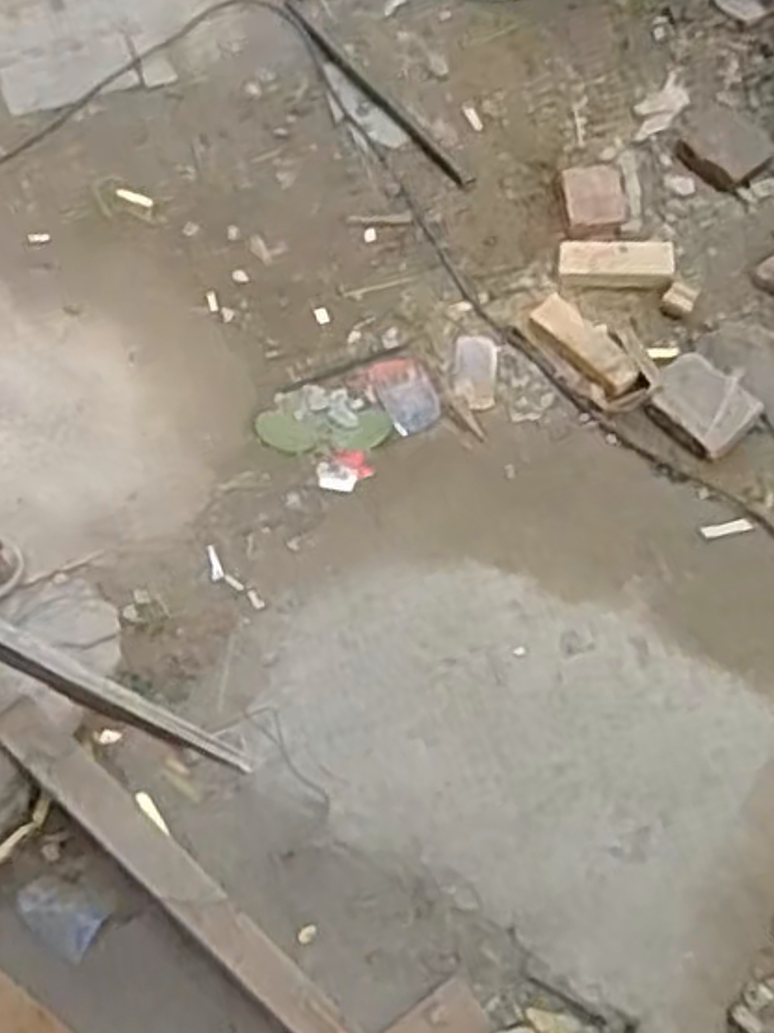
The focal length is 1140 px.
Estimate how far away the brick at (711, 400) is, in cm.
153.1
